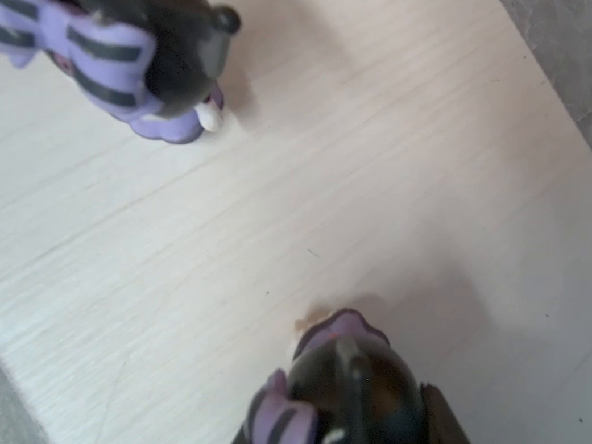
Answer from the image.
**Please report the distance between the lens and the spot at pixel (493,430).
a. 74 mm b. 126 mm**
b.

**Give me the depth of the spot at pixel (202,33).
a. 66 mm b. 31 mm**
a.

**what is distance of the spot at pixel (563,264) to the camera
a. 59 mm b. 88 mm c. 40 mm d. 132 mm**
d.

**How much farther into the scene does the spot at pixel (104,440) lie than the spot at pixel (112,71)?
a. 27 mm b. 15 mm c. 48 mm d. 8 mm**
c.

